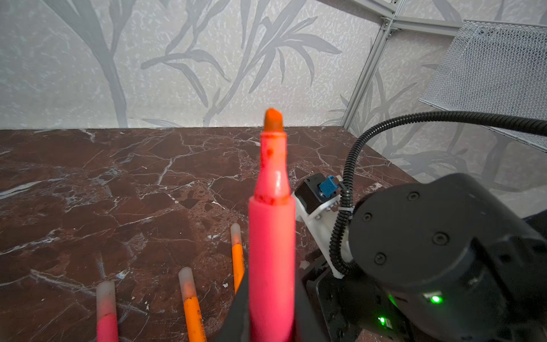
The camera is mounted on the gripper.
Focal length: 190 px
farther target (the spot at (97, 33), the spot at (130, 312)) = spot at (97, 33)
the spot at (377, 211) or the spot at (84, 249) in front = spot at (377, 211)
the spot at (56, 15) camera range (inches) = 13.8
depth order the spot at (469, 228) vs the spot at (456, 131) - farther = spot at (456, 131)
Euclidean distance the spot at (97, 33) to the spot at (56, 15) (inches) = 2.2
